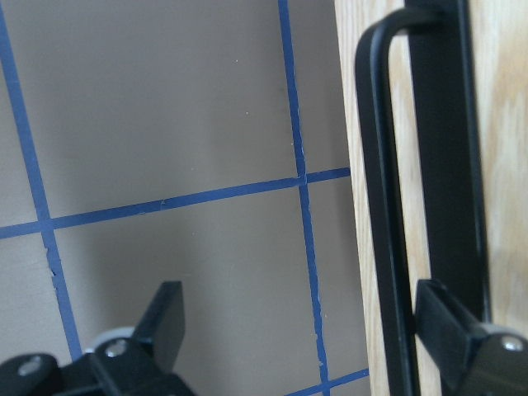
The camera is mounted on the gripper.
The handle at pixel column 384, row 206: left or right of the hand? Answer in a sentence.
Relative to my fingers, the handle at pixel column 384, row 206 is on my right.
